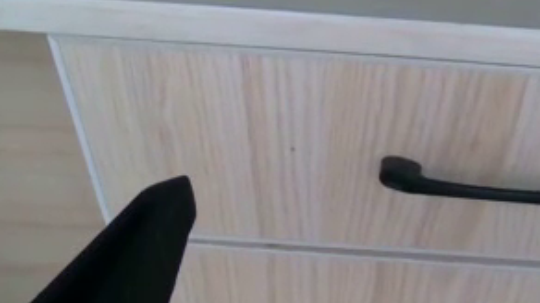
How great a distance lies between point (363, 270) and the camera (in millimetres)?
367

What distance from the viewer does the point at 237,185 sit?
33.8 centimetres

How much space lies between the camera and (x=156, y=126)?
1.057ft

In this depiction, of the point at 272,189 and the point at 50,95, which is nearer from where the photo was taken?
the point at 272,189

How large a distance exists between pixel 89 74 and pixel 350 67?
4.76 inches

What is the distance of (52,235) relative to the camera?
1136 mm

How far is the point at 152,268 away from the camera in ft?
0.36

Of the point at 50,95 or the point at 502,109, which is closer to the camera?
the point at 502,109

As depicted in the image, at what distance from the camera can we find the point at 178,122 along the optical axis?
1.044 ft

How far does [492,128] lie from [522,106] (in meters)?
0.02

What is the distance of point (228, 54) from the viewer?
290mm

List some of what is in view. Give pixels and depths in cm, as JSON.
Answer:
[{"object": "drawer handle", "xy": [500, 187], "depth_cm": 31.1}]

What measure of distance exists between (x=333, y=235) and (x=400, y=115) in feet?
0.30

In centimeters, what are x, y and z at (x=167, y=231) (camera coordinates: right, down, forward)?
(-1.8, 1.5, 11.7)

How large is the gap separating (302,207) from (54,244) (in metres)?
0.91

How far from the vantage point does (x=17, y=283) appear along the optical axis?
1237mm

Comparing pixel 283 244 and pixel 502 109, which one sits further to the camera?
pixel 283 244

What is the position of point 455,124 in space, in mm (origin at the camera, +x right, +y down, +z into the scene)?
(91, -14, 293)
